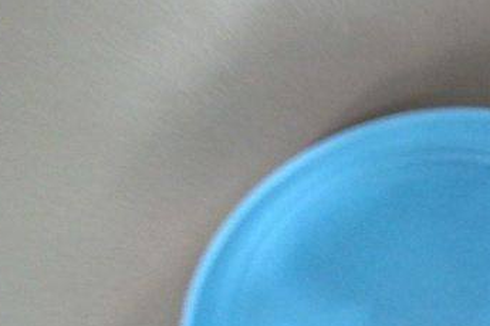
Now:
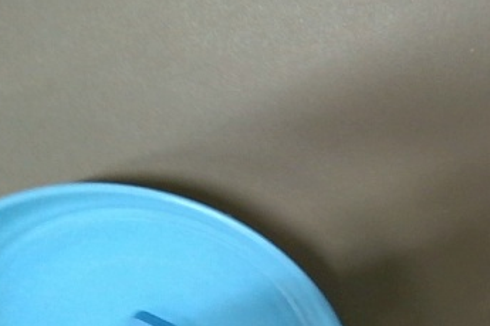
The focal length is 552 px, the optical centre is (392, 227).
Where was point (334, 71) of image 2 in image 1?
out of view
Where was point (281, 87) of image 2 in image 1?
out of view
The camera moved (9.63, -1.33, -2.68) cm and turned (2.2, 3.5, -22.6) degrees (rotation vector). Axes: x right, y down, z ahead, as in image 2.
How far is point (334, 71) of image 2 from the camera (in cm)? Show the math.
In image 1: out of view, so can't triangulate
Depth ≈ 22.1 cm
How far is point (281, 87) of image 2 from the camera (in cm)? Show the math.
In image 1: out of view, so can't triangulate
Depth ≈ 22.2 cm
